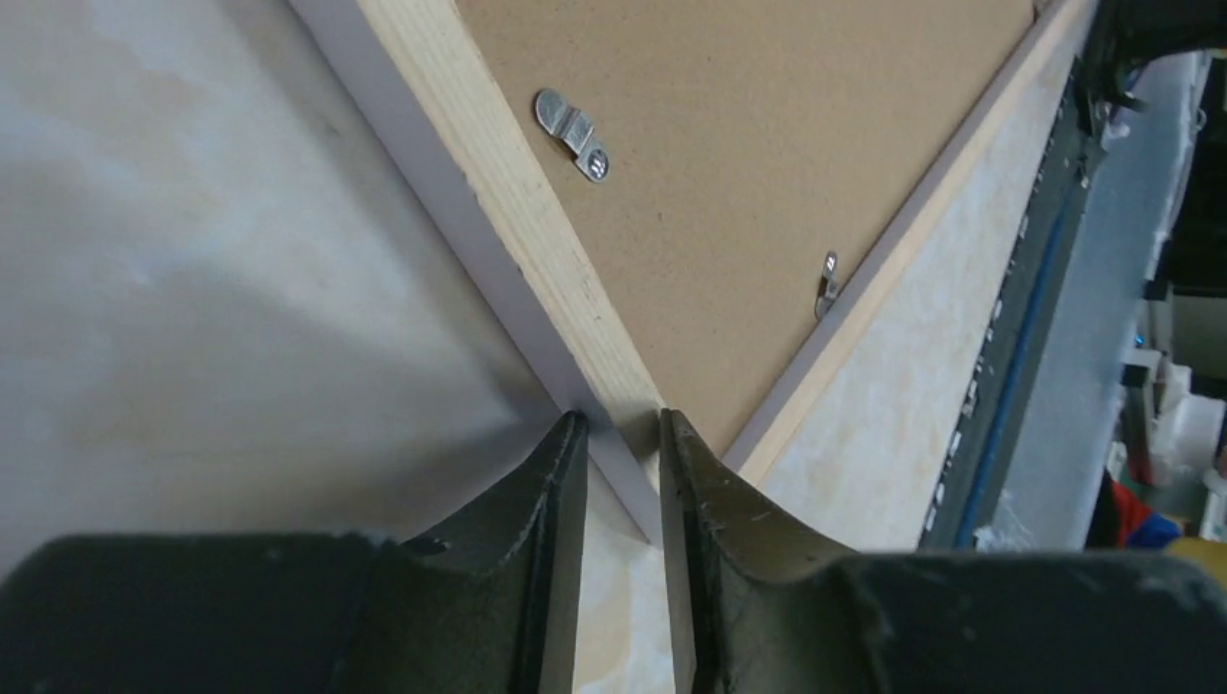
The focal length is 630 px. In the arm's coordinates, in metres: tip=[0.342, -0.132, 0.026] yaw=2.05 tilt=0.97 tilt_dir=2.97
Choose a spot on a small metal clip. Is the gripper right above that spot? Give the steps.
Small metal clip: pixel (828, 288)
Going straight down, the gripper lands at: (617, 426)
Gap right in the picture ≈ 0.123 m
Gap up in the picture ≈ 0.029 m
Picture right, in the arm's axes = (cos(yaw), sin(yaw)) = (cos(2.05), sin(2.05)) = (-0.461, 0.887)
Picture up, in the arm's axes = (-sin(yaw), cos(yaw)) = (-0.887, -0.461)
Move = gap right × picture right + gap up × picture up = 0.123 × (-0.461, 0.887) + 0.029 × (-0.887, -0.461) = (-0.082, 0.096) m
Goal = tip + move = (0.342, -0.132) + (-0.082, 0.096) = (0.260, -0.036) m
Distance to move = √((-0.082)² + 0.096²) = 0.126 m
Lined up (within 0.02 m)? 0.126 ≥ 0.02, so no
